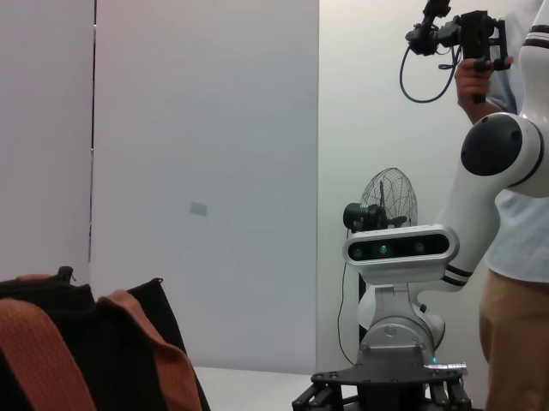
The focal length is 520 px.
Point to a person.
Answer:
(519, 258)

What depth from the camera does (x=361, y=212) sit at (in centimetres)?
253.2

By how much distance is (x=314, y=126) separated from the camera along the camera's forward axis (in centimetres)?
85.6

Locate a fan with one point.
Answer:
(390, 197)

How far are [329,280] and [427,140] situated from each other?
863 millimetres

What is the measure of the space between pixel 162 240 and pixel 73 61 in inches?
13.09

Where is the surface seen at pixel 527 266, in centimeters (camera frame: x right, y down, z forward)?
(50.5, 11.5, 102.9)

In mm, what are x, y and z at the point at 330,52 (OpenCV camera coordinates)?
(316, -796, 2684)

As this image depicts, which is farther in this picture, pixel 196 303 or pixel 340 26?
pixel 340 26

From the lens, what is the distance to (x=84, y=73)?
2.974ft

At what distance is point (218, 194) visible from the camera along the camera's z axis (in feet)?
2.892

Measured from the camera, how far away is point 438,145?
2.596 metres

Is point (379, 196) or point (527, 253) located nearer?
point (527, 253)

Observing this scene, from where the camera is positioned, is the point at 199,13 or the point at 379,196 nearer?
the point at 199,13

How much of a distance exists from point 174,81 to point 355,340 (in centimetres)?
209.8

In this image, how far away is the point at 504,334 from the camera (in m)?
1.086

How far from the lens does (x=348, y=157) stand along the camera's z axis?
2.677 meters

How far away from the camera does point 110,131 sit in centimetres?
92.3

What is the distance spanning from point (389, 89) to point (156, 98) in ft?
6.421
